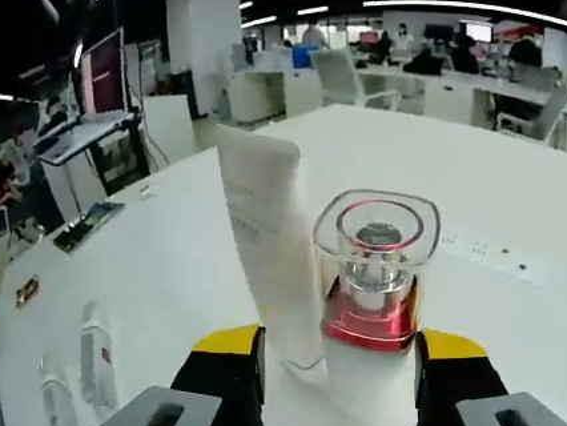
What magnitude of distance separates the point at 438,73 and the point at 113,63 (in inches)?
92.51

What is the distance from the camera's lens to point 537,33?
99.49 inches

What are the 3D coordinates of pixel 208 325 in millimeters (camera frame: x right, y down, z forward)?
(-77, 109, 256)

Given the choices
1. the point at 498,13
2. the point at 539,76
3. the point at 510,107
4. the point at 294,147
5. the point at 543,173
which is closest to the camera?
the point at 294,147

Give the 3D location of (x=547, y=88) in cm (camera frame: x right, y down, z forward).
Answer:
(280.7, -138.3, 182.3)

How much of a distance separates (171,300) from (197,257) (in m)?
0.072

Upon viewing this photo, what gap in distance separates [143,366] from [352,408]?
190 millimetres

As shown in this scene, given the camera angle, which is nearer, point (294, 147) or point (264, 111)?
point (294, 147)

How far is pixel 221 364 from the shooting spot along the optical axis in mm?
79

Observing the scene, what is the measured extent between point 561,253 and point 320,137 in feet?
1.872

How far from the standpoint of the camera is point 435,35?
369.2cm

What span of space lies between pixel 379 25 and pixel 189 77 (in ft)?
11.897

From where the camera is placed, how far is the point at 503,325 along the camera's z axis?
18.9 centimetres

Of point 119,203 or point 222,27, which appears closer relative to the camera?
point 119,203

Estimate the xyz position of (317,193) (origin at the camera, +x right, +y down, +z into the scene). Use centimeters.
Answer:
(5.4, -3.0, 44.3)

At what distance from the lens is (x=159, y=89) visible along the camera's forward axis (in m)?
4.320

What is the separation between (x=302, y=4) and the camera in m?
4.684

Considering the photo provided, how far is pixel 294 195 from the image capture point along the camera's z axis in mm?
104

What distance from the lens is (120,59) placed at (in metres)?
0.557

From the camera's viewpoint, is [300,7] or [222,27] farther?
[300,7]

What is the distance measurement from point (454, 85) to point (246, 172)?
2162 millimetres

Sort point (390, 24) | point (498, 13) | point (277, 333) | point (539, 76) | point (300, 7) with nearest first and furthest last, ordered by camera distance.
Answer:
point (277, 333), point (539, 76), point (498, 13), point (390, 24), point (300, 7)

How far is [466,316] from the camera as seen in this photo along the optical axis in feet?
0.694
